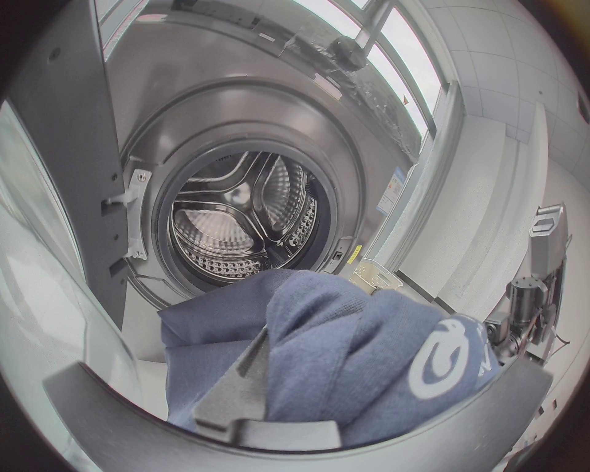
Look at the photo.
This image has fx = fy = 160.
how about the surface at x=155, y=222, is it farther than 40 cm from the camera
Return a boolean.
false
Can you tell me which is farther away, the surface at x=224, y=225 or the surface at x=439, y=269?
surface at x=439, y=269
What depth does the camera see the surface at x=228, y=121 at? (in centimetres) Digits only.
15.9
